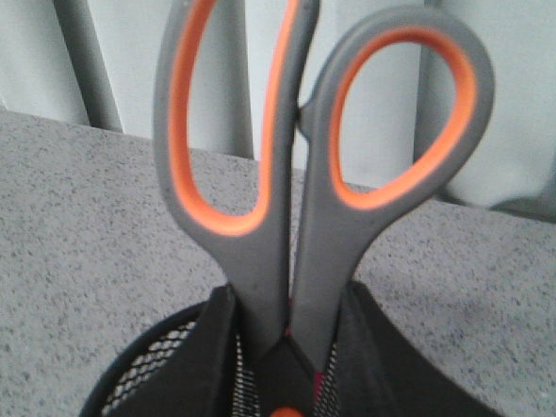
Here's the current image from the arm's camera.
point (488, 387) distance from lens:
9.3 inches.
point (0, 164) depth (from camera):
14.2 inches.
point (13, 238) depth (from camera):
12.0 inches.
distance from camera to point (140, 405):
2.7 inches.
distance point (537, 245) to point (140, 405):
12.5 inches.
sensor-to-point (537, 245) distance:
12.4 inches.
